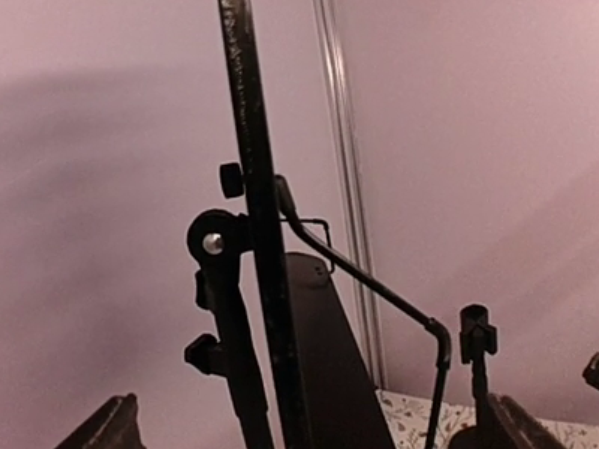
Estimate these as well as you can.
(1) nearer the camera? the spot at pixel (211, 398) or the spot at pixel (108, 86)
Solution: the spot at pixel (108, 86)
(2) Distance from camera: which is greater, the spot at pixel (277, 84) or the spot at pixel (135, 204)?
Solution: the spot at pixel (277, 84)
(3) How far from the camera would you say the spot at pixel (598, 232) is?
Solution: 0.709 m
(4) If you measured straight from the spot at pixel (277, 84) to the spot at pixel (554, 229) with a ruler, what would you get?
Solution: 0.520 m
(5) what's the real distance the spot at pixel (135, 204) to the spot at pixel (119, 313)
Solution: 0.141 m
(6) How much distance separates the camera from the spot at pixel (119, 313)?
Solution: 0.617 m
(7) What distance is there between the spot at pixel (598, 232) and the spot at pixel (211, 398)?
Solution: 0.646 m
